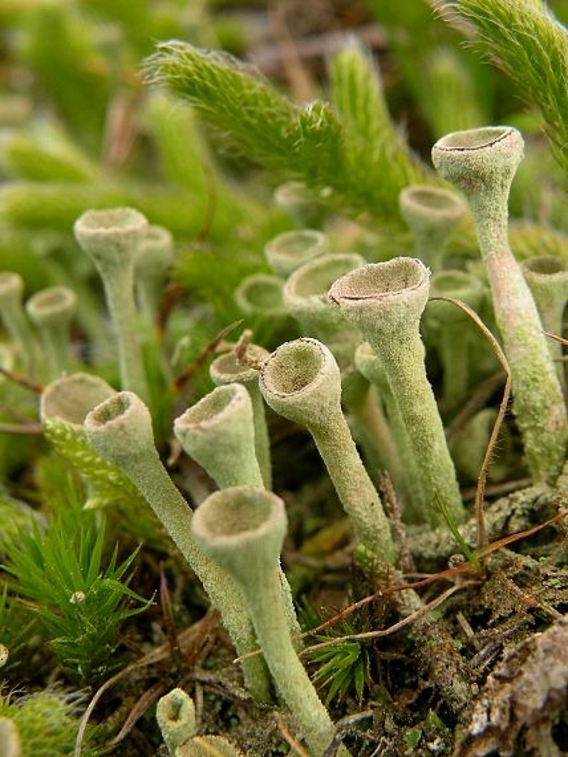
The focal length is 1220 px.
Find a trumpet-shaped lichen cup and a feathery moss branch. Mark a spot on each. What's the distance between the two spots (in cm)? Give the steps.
Trumpet-shaped lichen cup: pixel (174, 513), depth ≈ 8.4 cm
Feathery moss branch: pixel (296, 129), depth ≈ 10.1 cm
Gap across the image ≈ 3.1 cm
Depth gap = 10.1 − 8.4 = 1.7 cm
Straight-line distance = √(gap across the image² + depth gap²) = √(3.1² + 1.7²) = 3.5 cm
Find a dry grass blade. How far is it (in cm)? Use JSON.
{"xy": [497, 422], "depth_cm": 8.6}
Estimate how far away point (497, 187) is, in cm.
8.6
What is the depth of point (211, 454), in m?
0.076
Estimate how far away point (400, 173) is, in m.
0.110
